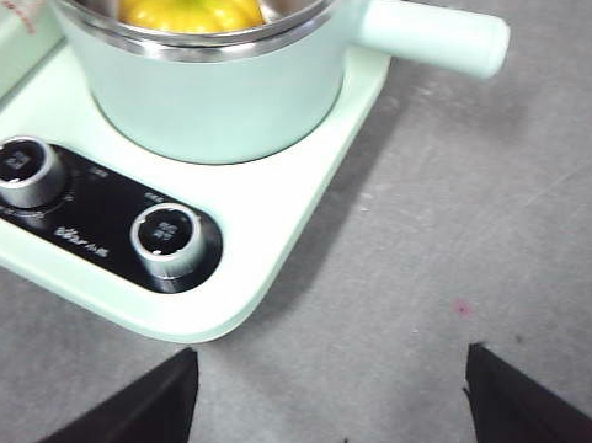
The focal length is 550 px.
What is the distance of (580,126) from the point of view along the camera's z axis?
1.338 ft

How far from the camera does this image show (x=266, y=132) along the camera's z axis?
0.992 ft

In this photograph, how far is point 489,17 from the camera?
28.6 cm

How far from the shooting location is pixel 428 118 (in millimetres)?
408

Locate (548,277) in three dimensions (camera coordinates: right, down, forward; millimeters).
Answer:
(162, 36, 347)

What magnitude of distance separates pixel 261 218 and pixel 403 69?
0.664 feet

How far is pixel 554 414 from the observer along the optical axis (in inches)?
3.38

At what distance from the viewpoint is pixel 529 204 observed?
373 mm

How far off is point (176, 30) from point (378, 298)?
0.19 m

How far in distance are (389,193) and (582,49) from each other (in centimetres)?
22.2

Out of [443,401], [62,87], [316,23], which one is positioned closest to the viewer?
[316,23]

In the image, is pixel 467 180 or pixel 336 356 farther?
pixel 467 180

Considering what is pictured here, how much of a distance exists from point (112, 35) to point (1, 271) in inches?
6.85

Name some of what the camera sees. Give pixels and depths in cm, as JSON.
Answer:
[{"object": "bare desk", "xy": [568, 222], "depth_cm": 36.7}]

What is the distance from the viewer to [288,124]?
307 millimetres

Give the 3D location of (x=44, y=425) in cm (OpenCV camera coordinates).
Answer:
(-13.2, 10.7, 30.0)

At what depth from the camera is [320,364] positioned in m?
0.32

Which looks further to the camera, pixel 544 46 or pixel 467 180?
pixel 544 46
